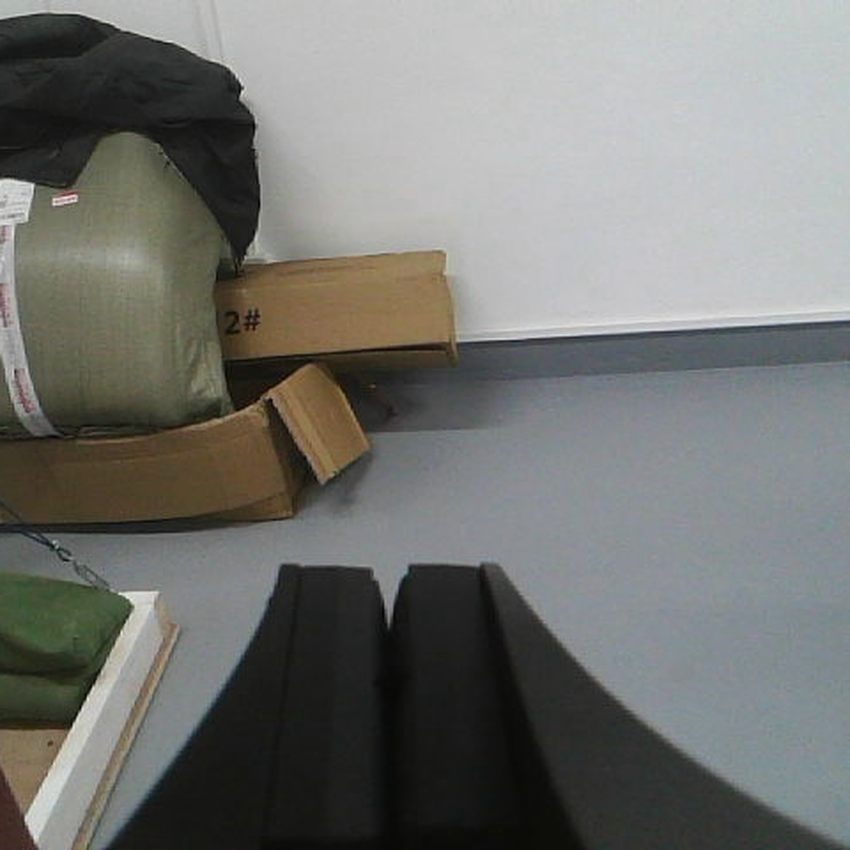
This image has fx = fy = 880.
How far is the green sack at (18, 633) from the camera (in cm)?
132.9
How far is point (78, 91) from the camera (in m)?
1.627
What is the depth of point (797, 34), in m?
1.736
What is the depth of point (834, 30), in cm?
172.7
